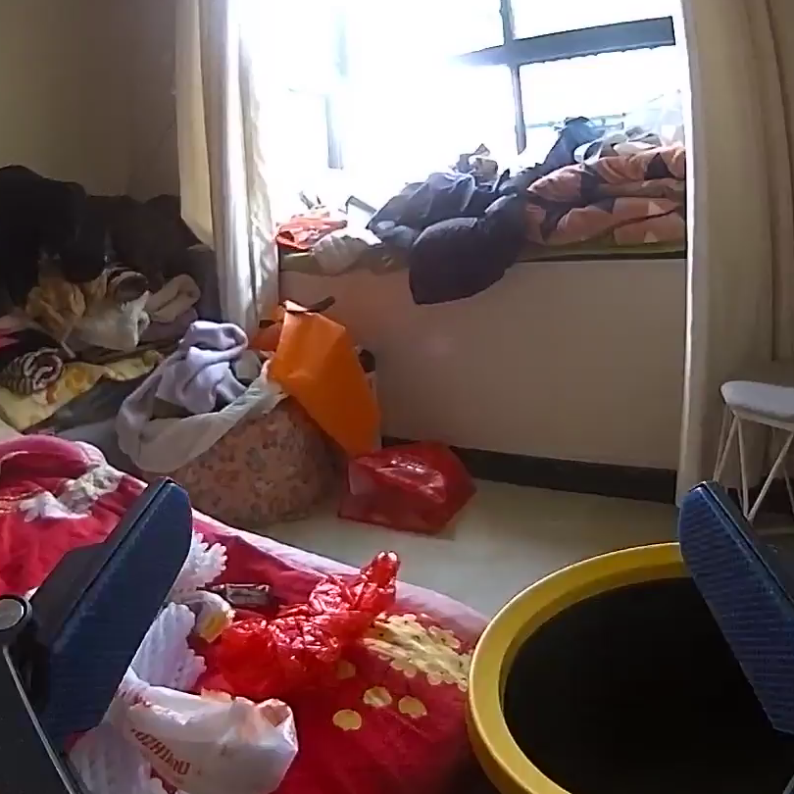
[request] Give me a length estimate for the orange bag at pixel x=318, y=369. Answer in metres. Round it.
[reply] 0.40 m
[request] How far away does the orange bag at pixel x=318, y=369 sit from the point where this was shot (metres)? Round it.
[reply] 1.60 m
